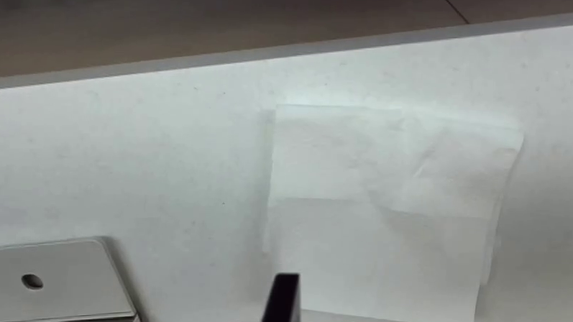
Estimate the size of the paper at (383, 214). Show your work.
Real size ≈ 21.9 cm
Endpoints: (269, 200), (493, 228)
Apparent size = √((493 − 269)² + (228 − 200)²) = 226 px
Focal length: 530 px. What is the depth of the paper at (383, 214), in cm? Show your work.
Distance = focal length × real size ÷ apparent size = 530 × 21.9 ÷ 226 = 51.4 cm
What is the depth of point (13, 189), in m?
0.505
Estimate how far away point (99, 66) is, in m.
0.473
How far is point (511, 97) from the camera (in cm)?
45.0
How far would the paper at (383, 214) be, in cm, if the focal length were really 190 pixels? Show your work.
Distance = focal length × real size ÷ apparent size = 190 × 21.9 ÷ 226 = 18.4 cm
